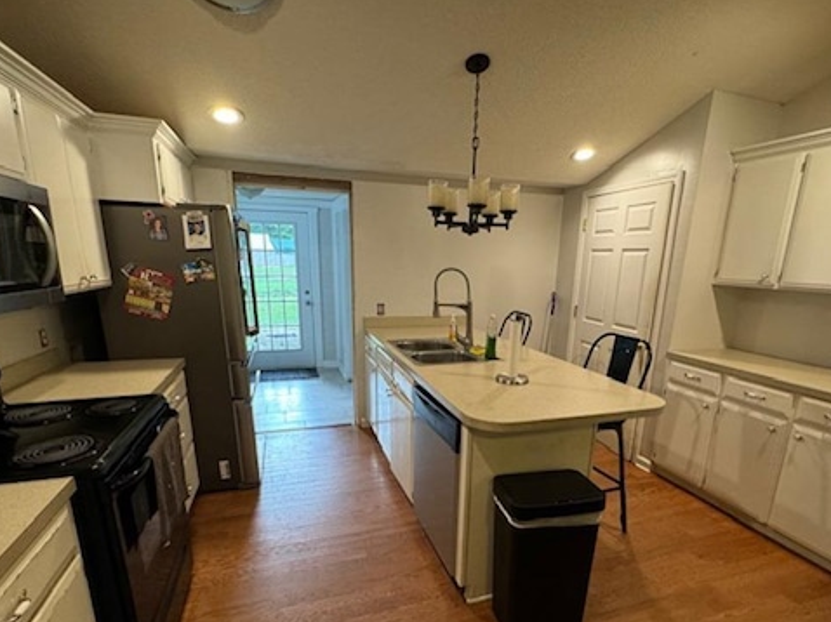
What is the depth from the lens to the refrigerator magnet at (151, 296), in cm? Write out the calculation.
Opposite edges: (148, 268), (148, 318)
Actual size across the line of sight ≈ 28.1 cm
Size in pixels = 318 - 268 = 50 px
Focal length ≈ 450 px
Depth = focal length × actual size / size in pixels = 450 × 28.1 / 50 = 252.9 cm
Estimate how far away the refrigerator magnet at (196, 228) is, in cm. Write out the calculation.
Opposite edges: (196, 210), (196, 250)
Actual size across the line of sight ≈ 22.8 cm
Size in pixels = 250 - 210 = 40 px
Depth = focal length × actual size / size in pixels = 450 × 22.8 / 40 = 256.5 cm
